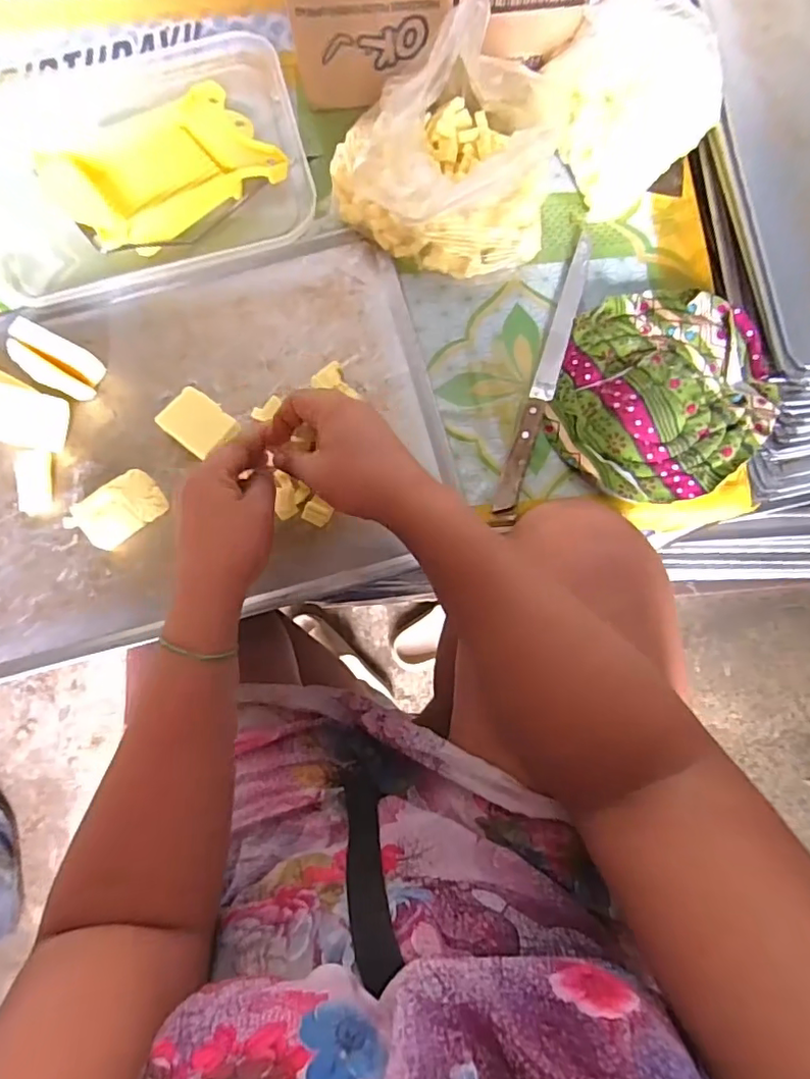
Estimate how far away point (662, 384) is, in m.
0.46
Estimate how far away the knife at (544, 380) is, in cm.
49.2
